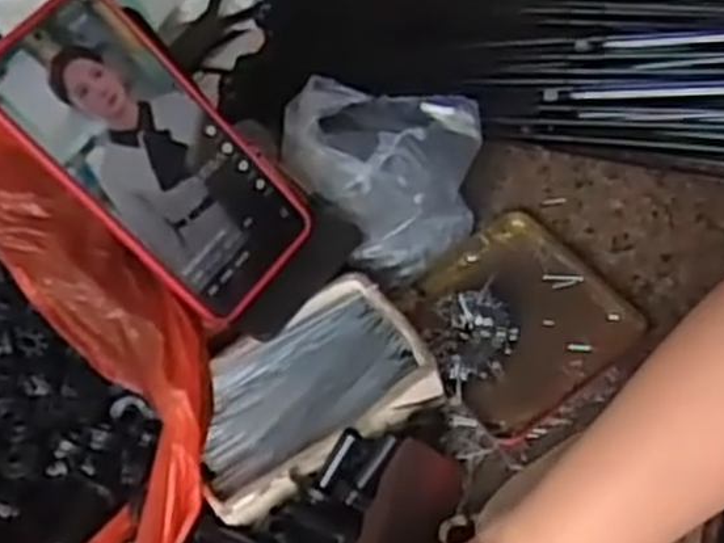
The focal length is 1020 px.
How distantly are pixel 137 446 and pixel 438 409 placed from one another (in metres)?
0.147

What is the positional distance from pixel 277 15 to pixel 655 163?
280 millimetres

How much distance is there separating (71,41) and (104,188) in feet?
0.223

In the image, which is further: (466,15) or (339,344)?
(466,15)

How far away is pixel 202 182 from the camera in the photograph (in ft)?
1.692

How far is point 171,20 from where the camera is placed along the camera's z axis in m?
0.751

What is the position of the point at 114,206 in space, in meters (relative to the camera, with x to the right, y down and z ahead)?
(-0.114, -0.030, 0.497)

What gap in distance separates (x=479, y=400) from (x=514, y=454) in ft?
0.113

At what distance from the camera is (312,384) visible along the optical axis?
0.534 m

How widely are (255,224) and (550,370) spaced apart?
0.556ft

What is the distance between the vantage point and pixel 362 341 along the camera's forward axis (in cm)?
54.5

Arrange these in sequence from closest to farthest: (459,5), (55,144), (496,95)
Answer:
(55,144)
(496,95)
(459,5)

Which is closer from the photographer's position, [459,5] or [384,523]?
[384,523]

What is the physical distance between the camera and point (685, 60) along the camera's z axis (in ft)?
1.862

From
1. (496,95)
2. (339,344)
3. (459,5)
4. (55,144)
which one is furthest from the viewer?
(459,5)

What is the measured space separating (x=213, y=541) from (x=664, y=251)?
0.916 feet

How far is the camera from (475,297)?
1.788ft

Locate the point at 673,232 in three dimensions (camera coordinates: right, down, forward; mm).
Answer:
(174, -22, 554)

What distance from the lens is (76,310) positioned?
0.505m

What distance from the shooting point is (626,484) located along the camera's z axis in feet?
1.336

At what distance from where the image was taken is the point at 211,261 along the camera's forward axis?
0.521 m

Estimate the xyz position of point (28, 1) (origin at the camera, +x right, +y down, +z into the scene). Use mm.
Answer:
(-214, -174, 694)

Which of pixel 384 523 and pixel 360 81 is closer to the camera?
pixel 384 523
